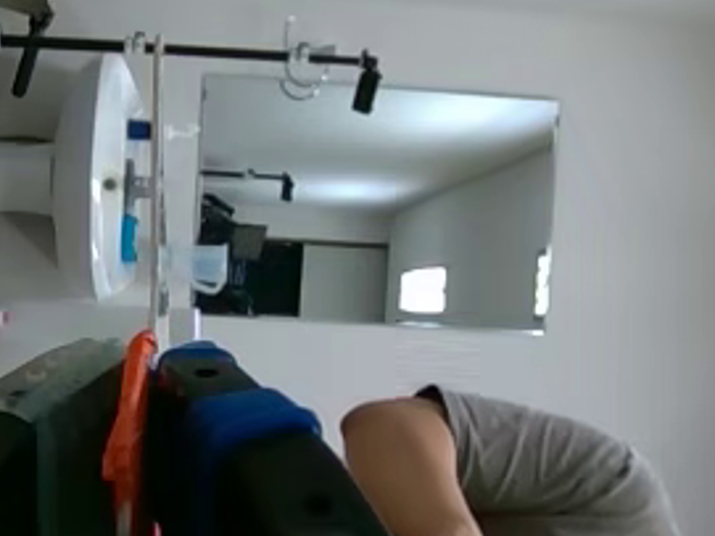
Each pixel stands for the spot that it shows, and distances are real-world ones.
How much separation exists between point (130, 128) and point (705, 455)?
1.542 metres

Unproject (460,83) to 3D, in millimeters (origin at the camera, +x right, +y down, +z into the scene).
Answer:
(231, -425, 2476)

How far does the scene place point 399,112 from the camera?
252.0 cm

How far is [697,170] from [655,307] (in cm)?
33.4

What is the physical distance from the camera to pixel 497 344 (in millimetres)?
2473

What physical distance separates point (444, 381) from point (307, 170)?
0.650 m

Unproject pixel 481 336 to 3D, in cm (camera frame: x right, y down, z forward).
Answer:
(28.5, 16.4, 247.1)

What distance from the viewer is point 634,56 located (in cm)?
251.6

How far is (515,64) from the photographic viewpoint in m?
2.489

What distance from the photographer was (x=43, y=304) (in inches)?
88.70

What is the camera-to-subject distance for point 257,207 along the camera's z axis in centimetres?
266.0

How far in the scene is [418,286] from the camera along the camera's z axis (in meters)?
2.682

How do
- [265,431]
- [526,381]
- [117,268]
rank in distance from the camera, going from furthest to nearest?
[526,381] > [117,268] > [265,431]

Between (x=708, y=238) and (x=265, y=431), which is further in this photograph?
(x=708, y=238)

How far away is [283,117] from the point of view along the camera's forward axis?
100.69 inches

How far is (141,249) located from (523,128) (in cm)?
95.9

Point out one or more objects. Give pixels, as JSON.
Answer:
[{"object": "thin orange-red strip", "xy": [135, 487]}]

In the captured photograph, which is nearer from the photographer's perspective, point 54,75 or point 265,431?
point 265,431
